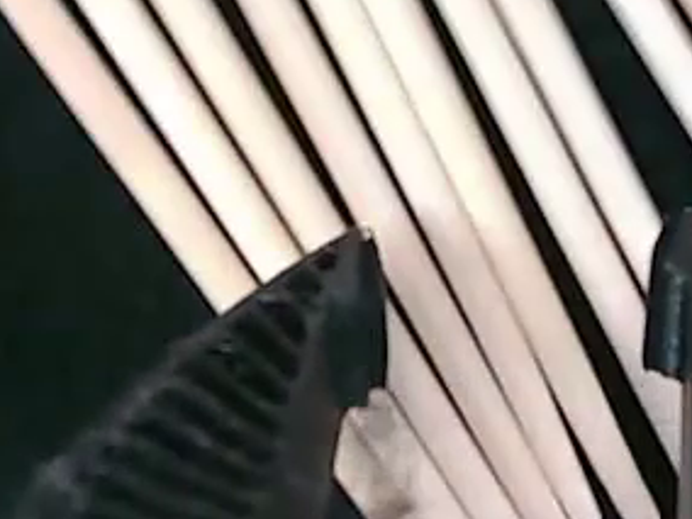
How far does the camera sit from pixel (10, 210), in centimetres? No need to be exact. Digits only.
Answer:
14
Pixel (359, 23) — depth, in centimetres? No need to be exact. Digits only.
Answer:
14
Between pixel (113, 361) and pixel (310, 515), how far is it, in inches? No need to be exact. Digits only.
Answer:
2
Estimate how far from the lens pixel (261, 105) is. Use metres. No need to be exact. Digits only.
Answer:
0.14
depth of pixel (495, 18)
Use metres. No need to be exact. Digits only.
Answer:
0.13
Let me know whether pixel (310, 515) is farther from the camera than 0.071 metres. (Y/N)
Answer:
Y.
